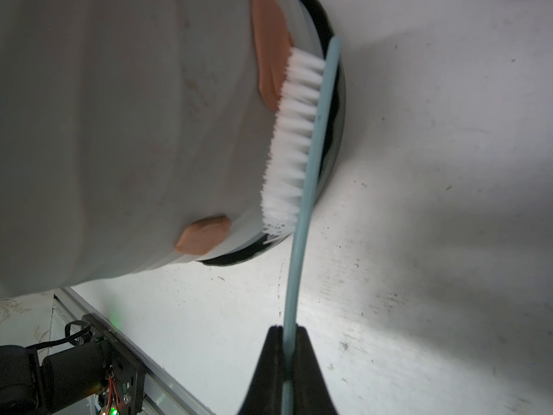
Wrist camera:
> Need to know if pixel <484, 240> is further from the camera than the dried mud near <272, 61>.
Yes
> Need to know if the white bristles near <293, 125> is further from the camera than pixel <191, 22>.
Yes
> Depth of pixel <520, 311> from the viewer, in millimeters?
106 mm
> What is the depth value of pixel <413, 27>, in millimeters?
137 mm
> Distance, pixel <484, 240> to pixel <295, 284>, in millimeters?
102 mm
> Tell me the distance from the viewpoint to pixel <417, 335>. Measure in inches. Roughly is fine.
5 in
